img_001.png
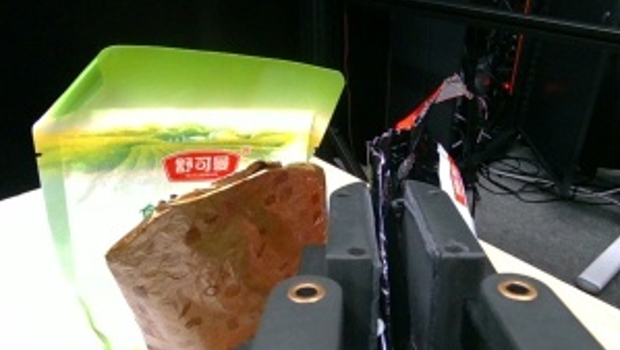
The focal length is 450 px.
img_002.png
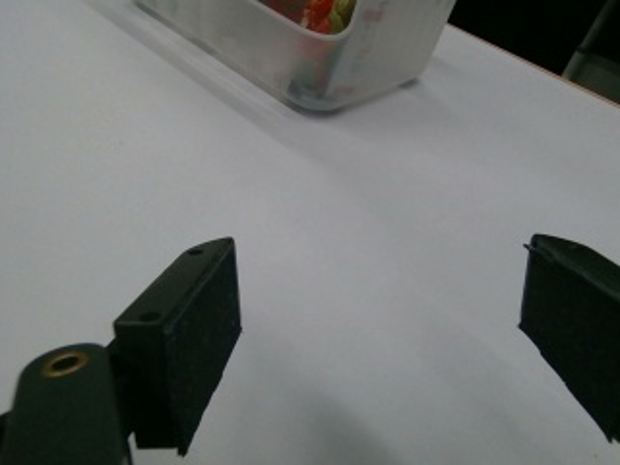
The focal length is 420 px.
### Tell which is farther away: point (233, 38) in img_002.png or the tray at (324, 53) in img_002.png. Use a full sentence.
Of the two, point (233, 38) in img_002.png and the tray at (324, 53) in img_002.png, the farther is point (233, 38) in img_002.png.

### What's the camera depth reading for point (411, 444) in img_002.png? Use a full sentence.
The distance from the camera to point (411, 444) in img_002.png is 0.13 m.

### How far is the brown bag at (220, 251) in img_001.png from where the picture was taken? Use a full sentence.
The depth of the brown bag at (220, 251) in img_001.png is 0.17 m.

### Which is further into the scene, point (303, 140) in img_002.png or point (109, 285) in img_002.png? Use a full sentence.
Of point (303, 140) in img_002.png and point (109, 285) in img_002.png, the one sitting further away is point (303, 140) in img_002.png.

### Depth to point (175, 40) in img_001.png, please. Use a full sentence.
The camera sees point (175, 40) in img_001.png at a depth of 1.27 m.

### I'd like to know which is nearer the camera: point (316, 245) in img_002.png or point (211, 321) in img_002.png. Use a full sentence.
Of point (316, 245) in img_002.png and point (211, 321) in img_002.png, the camera is closer to point (211, 321) in img_002.png.

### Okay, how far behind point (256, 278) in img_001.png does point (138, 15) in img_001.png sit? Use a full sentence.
The distance from the camera to point (138, 15) in img_001.png exceeds that to point (256, 278) in img_001.png by 1.00 m.

